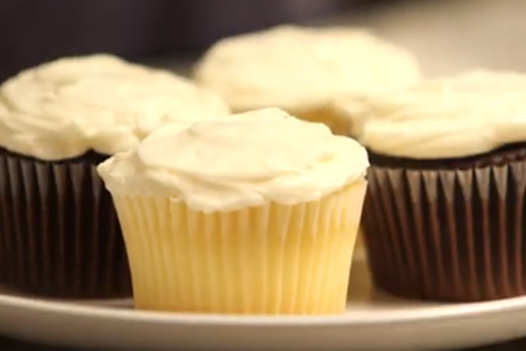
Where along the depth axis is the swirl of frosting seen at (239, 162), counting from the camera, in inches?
17.3
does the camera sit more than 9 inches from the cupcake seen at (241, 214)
yep
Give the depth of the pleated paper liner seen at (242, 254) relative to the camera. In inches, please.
17.5
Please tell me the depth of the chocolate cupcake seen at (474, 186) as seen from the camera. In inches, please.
19.1
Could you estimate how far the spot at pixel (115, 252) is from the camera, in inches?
19.4
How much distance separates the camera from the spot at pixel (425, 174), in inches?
19.1
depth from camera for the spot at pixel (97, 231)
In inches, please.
19.3
